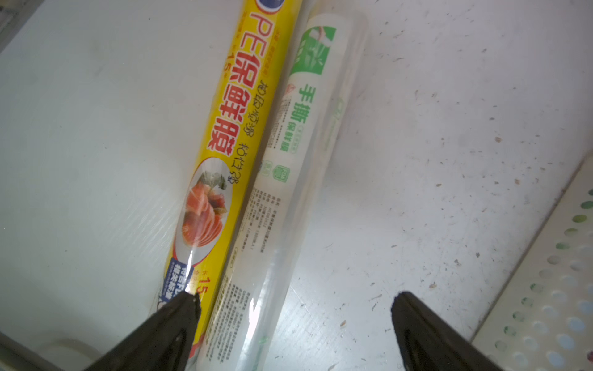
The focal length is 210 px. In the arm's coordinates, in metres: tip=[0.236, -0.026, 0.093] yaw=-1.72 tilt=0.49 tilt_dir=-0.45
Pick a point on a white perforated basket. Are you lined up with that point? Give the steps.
White perforated basket: pixel (536, 331)
Going straight down, the gripper lands at: (285, 264)
Gap right in the picture ~ 0.208 m
Gap up in the picture ~ -0.065 m
Picture right, in the arm's axes = (cos(yaw), sin(yaw)) = (cos(-1.72), sin(-1.72)) = (-0.149, -0.989)
Picture up, in the arm's axes = (-sin(yaw), cos(yaw)) = (0.989, -0.149)
Move = gap right * picture right + gap up * picture up = 0.208 * (-0.149, -0.989) + (-0.065) * (0.989, -0.149) = (-0.095, -0.196) m
Goal = tip + move = (0.236, -0.026) + (-0.095, -0.196) = (0.141, -0.222) m
Distance to move = sqrt((-0.095)**2 + (-0.196)**2) = 0.218 m
Lined up (within 0.02 m)? 0.218 >= 0.02, so no
